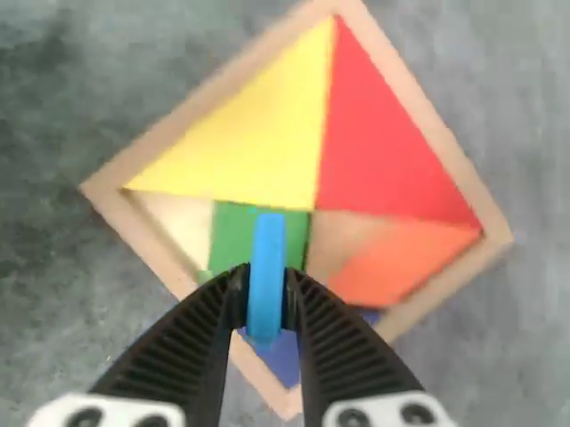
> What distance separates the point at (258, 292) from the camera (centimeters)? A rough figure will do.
11 cm.
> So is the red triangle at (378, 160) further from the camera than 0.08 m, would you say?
Yes.
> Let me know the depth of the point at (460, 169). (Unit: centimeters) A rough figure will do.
16 cm.
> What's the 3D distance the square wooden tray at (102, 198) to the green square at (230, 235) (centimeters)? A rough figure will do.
5 cm.
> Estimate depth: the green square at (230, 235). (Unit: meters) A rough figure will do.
0.15 m.
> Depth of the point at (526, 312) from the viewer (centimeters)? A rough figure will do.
18 cm.
